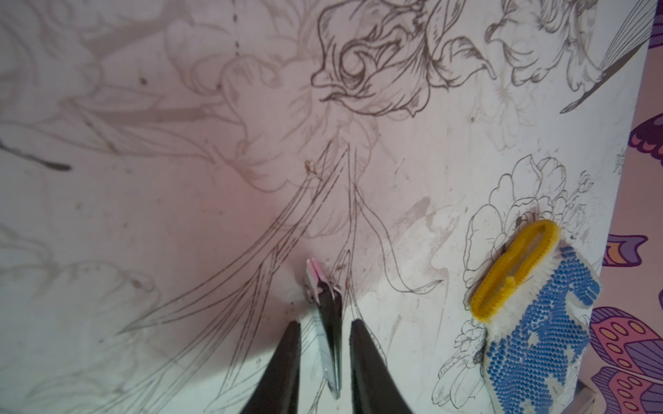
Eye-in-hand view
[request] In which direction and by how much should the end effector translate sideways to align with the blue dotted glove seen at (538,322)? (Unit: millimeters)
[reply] Estimate: 157 mm right.
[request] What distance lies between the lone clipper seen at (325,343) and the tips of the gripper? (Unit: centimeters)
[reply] Roughly 0.4 cm.
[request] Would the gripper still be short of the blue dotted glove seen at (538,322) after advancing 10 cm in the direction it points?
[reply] Nope
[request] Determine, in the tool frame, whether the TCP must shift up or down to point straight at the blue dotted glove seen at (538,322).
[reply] Move the gripper down.
